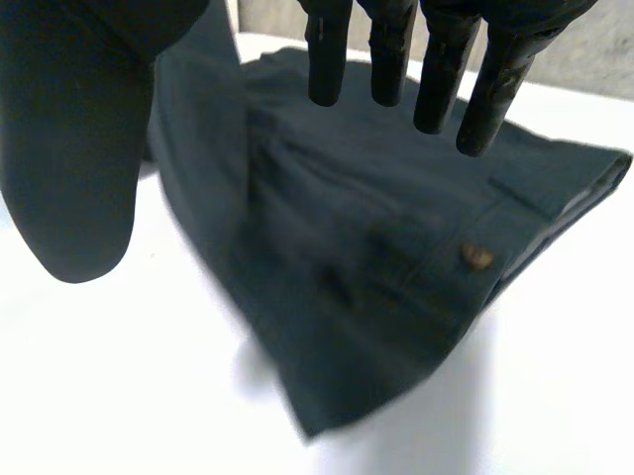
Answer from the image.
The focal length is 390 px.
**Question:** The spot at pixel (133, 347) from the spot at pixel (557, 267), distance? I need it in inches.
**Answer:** Around 10.7in.

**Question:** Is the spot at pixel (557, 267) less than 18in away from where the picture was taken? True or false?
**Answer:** true

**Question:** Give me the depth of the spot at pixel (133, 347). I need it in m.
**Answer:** 0.229m or so.

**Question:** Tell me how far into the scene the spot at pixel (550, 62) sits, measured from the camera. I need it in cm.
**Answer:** Estimated at 63.3cm.

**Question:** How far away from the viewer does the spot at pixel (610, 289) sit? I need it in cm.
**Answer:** Roughly 24.1cm.

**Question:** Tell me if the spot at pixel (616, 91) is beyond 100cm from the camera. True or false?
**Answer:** false

